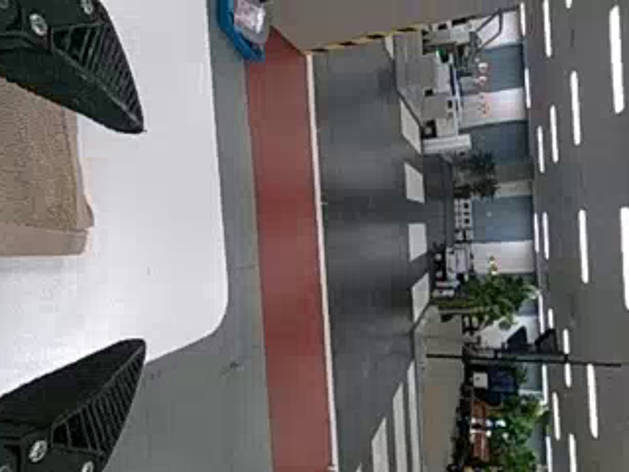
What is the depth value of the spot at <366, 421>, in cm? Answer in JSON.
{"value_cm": 380.8}
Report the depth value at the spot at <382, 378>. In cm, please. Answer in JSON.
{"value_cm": 445.0}
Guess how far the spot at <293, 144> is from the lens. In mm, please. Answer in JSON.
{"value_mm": 2681}
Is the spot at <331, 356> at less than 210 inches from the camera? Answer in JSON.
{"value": true}
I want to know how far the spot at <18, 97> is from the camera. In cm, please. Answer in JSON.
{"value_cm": 23.9}
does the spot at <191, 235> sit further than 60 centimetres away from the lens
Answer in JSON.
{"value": false}
